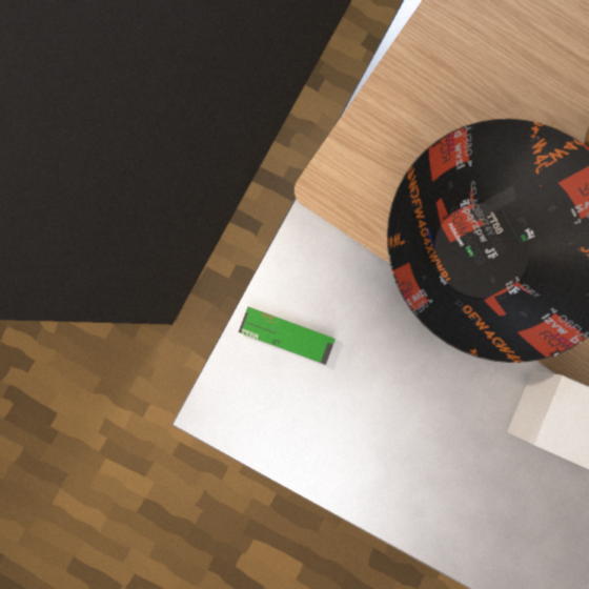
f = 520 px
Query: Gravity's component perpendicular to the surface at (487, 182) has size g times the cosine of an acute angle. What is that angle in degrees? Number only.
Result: 47
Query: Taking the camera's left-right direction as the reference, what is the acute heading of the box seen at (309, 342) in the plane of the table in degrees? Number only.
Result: 20
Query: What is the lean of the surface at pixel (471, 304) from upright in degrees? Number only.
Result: 44
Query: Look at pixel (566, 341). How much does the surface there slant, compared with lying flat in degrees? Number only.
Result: 56
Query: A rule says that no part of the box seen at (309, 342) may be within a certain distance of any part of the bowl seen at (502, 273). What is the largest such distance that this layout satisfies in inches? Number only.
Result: 3.5
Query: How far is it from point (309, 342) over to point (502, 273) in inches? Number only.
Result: 8.1
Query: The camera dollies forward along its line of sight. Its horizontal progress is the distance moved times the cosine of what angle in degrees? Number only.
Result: 86
